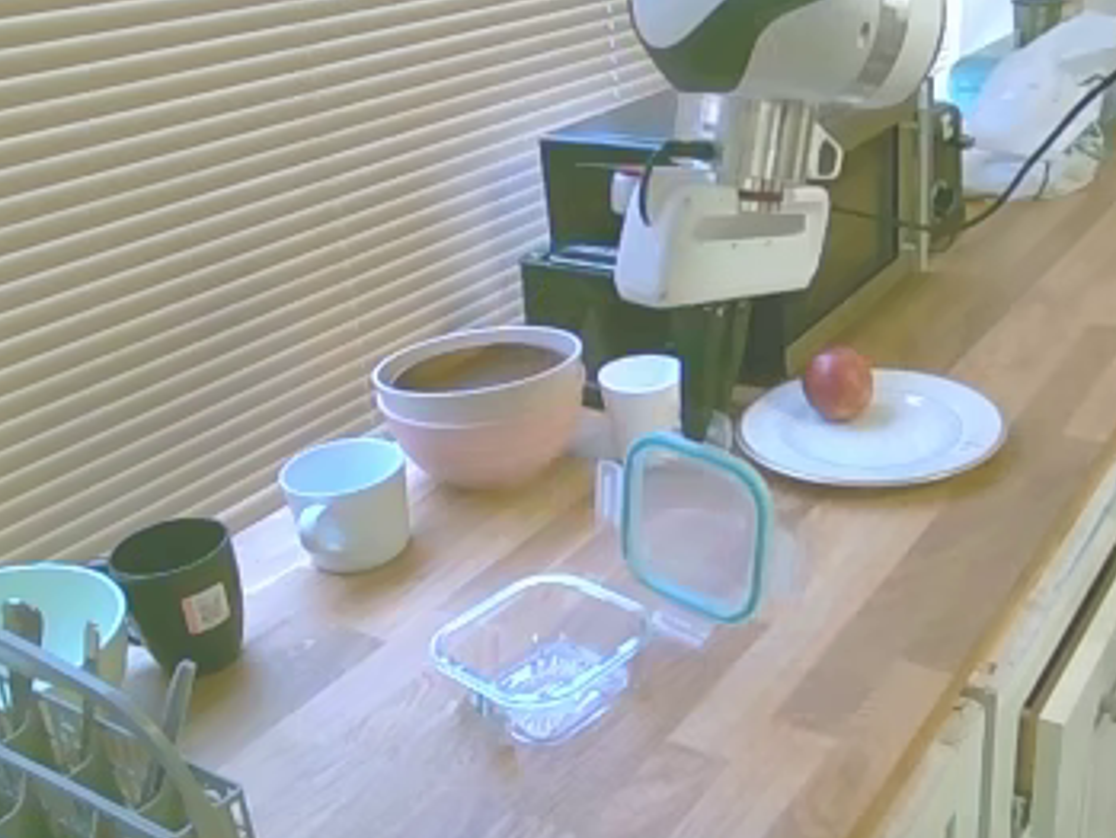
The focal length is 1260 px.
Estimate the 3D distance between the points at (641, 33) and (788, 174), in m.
0.156
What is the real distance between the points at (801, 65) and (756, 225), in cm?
16.6
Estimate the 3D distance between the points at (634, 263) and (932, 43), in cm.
20.7
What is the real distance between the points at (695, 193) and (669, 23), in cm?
12.6
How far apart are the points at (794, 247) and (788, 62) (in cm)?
21.6
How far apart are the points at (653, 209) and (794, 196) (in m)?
0.130
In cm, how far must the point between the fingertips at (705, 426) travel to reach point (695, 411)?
1.7
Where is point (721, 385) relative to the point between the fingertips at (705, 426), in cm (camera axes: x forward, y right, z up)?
-1.8, 1.1, 2.7
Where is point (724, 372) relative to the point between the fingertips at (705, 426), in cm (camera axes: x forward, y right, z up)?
-1.5, 1.3, 3.6
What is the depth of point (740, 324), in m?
0.840
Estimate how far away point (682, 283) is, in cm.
75.6
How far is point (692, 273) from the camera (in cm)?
76.2
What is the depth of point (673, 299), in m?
0.754
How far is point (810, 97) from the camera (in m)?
0.689
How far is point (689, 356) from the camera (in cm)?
83.3
